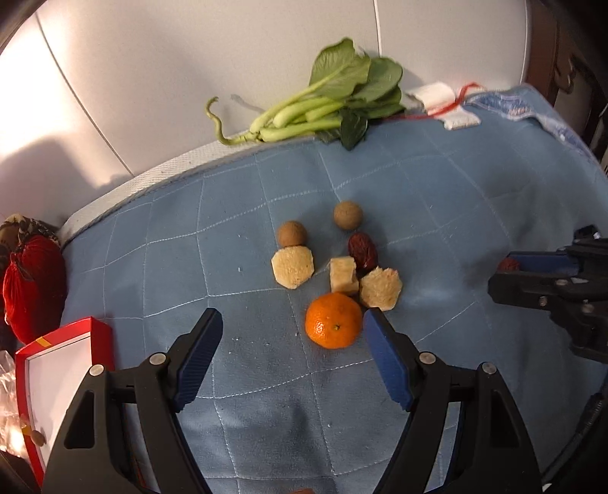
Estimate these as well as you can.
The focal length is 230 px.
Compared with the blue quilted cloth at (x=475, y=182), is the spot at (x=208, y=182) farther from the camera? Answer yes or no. Yes
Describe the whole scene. An orange citrus fruit, pale yellow chunks, two small brown balls and a wrinkled dark red item sit together on a blue quilted cloth. Leafy greens lie at the back near a pale wall, and a red pouch and a red-rimmed box are on the left. Dark gripper jaws come in from the bottom, with another dark gripper at the right.
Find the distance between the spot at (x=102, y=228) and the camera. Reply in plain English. I'd estimate 24.2 cm.
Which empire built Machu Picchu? The Inca Empire built Machu Picchu.
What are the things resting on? A blue quilted cloth
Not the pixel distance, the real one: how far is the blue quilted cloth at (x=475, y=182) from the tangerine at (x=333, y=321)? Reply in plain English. About 18.8 cm.
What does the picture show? A gripper's dark jaws reach toward an orange citrus fruit and a few small food-like items on a blue quilted cloth, with leafy greens behind them.
